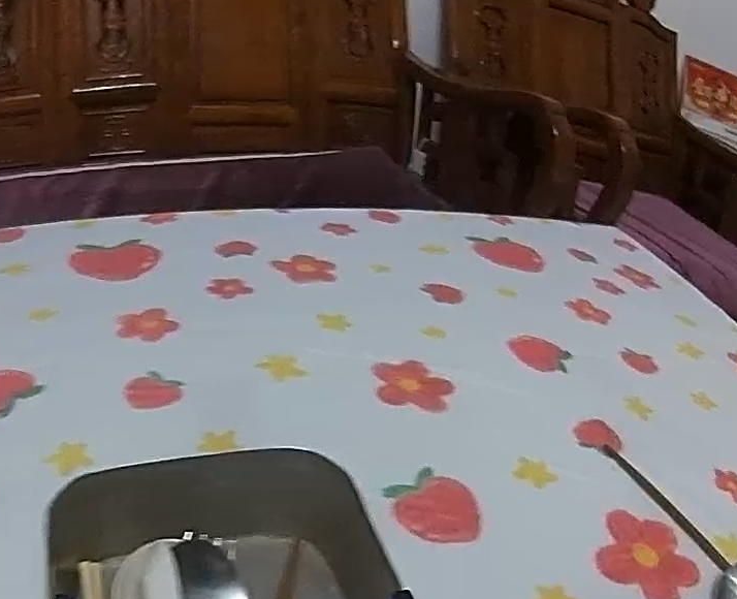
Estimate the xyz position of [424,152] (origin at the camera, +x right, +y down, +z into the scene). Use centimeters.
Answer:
(11.6, -28.9, 122.3)

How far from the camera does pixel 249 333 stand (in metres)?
0.44

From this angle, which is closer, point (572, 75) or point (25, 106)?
point (25, 106)

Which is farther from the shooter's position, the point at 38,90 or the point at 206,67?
the point at 206,67

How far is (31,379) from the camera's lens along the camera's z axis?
1.162ft

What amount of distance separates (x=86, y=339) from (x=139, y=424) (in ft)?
0.34

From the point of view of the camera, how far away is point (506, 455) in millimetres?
364

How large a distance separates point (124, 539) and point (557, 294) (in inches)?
18.03

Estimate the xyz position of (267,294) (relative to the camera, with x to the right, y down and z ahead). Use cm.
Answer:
(-7.7, -0.4, 49.0)

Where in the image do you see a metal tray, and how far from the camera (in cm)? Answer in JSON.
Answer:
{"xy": [196, 468], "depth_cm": 24.4}

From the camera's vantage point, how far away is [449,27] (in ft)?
4.40

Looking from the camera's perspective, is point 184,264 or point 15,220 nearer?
point 184,264

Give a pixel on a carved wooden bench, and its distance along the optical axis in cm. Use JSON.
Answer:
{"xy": [134, 44], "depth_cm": 111.5}

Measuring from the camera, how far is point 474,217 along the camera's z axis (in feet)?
2.41

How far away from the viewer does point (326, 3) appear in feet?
4.02

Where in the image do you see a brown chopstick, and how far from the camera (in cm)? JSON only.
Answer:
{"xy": [666, 504], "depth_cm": 35.1}

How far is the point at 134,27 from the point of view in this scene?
3.638ft

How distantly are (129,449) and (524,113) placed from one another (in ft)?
2.51

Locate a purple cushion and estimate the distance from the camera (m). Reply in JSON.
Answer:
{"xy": [72, 194], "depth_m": 0.955}

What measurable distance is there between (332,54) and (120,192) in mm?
546

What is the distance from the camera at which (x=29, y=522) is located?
10.14 inches
